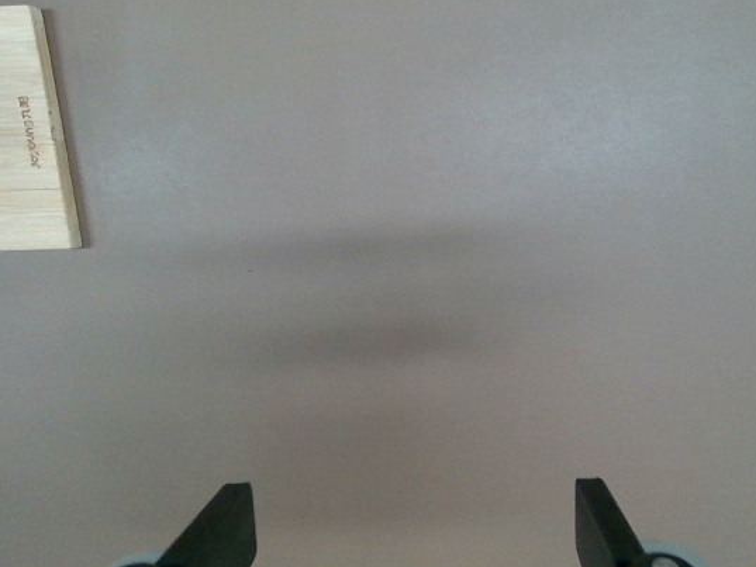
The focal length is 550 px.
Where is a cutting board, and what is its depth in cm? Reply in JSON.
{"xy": [38, 220], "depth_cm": 56.6}
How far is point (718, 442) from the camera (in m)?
0.575
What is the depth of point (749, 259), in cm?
53.3
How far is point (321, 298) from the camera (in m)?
0.581
